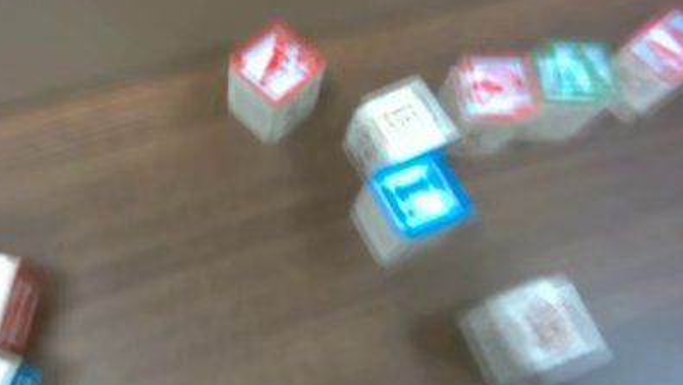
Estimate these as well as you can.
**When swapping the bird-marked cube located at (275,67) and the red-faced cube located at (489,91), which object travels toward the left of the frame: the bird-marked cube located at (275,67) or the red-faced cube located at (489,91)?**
the red-faced cube

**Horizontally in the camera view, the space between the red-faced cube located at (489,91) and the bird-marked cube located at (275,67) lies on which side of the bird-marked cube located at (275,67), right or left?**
right

